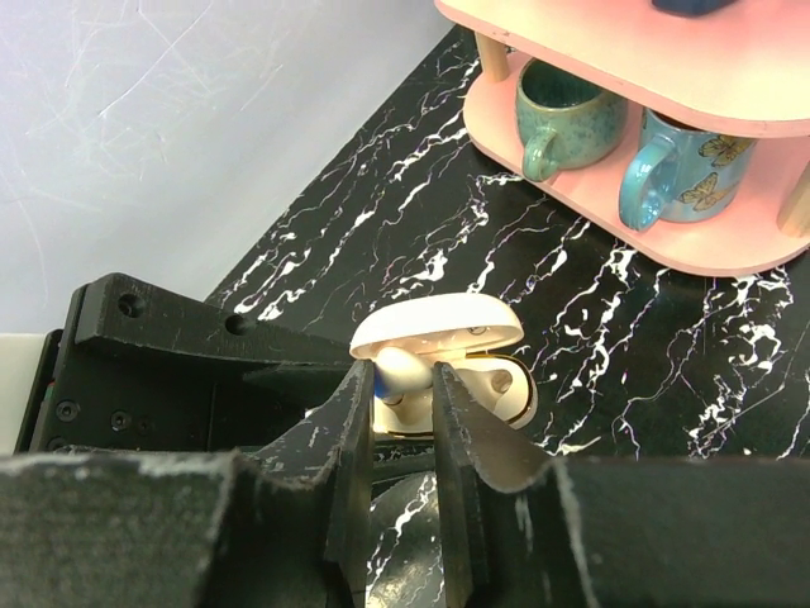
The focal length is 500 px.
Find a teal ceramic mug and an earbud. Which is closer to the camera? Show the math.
Teal ceramic mug: at (572, 120), depth ≈ 43.8 cm
Earbud: at (400, 370), depth ≈ 14.4 cm
Compare the depths: 14.4 < 43.8
Answer: earbud
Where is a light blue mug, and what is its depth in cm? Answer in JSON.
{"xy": [685, 174], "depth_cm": 38.2}
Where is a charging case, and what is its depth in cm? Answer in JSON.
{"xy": [451, 328], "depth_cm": 13.9}
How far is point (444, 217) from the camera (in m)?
0.568
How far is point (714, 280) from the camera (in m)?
0.441
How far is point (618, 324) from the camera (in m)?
0.451
